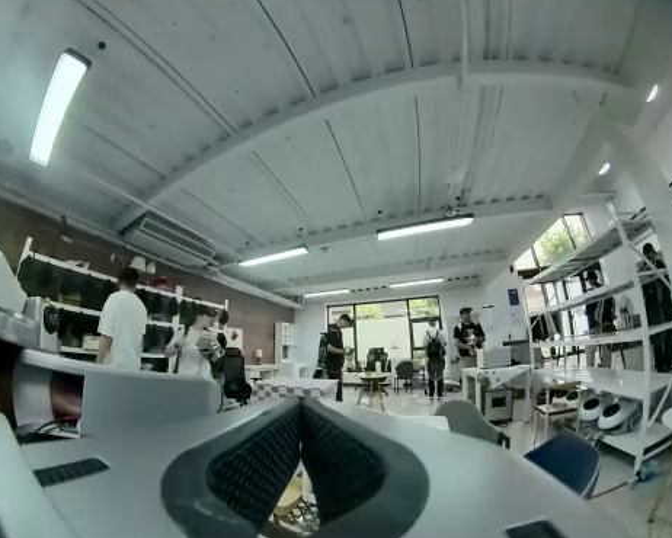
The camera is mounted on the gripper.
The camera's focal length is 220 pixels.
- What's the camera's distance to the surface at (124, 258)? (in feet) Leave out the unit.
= 7
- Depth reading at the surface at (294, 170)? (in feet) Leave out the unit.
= 7
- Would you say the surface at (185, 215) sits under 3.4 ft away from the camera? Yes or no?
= No
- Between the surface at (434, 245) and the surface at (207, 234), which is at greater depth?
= surface at (434, 245)
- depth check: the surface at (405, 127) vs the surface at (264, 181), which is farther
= surface at (264, 181)
